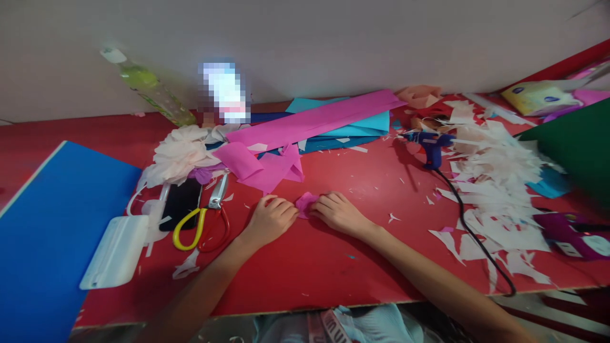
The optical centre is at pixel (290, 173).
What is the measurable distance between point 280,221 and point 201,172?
0.830 feet

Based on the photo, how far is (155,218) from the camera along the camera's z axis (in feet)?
1.050

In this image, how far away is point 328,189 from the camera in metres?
0.345

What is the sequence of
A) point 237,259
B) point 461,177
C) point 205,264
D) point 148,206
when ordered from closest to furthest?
point 237,259 < point 205,264 < point 148,206 < point 461,177

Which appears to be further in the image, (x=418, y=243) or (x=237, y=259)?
(x=418, y=243)

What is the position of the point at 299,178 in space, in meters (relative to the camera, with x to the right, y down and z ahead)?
(0.021, 0.015, 0.358)

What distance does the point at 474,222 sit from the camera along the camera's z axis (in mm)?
313

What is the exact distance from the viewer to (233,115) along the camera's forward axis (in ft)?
1.339

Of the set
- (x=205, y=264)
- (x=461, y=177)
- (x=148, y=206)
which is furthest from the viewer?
(x=461, y=177)

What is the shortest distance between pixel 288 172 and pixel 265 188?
74 millimetres

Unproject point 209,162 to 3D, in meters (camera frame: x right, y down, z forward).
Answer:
(-0.201, -0.036, 0.367)

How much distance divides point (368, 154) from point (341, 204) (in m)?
0.210

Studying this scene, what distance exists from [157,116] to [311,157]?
53.3 centimetres

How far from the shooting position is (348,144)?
0.406 meters

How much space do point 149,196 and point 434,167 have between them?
26.94 inches

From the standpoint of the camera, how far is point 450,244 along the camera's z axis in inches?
11.53

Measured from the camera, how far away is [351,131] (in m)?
0.408

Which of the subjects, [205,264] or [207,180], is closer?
[205,264]

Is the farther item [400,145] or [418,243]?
[400,145]

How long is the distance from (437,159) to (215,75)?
0.605 metres

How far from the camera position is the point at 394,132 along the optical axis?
0.431 m

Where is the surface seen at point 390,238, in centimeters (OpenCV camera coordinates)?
(17.4, 15.0, 26.1)

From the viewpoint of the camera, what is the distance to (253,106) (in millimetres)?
446
